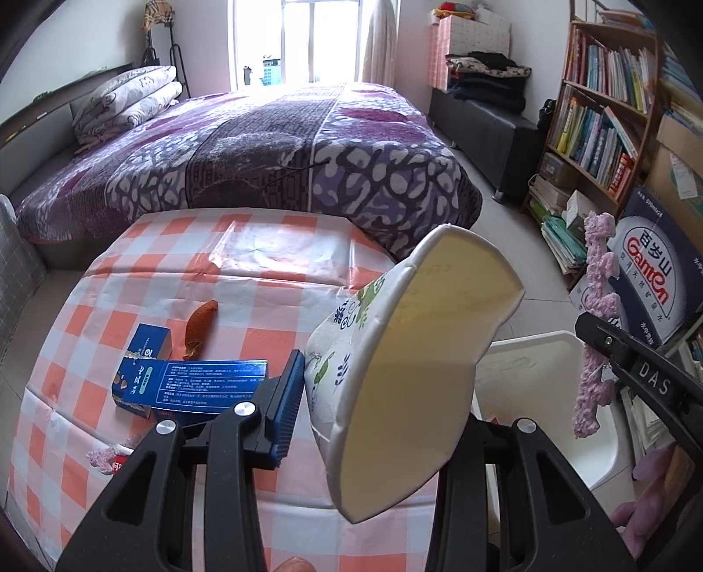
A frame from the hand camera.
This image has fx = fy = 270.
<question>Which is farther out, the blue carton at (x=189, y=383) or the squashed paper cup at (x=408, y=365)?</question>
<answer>the blue carton</answer>
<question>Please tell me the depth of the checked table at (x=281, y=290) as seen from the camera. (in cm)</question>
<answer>about 31.7 cm</answer>
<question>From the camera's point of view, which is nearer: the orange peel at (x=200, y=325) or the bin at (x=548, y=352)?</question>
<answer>the orange peel</answer>
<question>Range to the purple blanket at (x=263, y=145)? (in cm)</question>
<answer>about 43.5 cm</answer>
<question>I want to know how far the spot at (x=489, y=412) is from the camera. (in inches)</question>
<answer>about 17.1 in</answer>
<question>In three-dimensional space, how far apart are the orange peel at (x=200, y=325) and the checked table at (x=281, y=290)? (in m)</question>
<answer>about 0.105 m</answer>
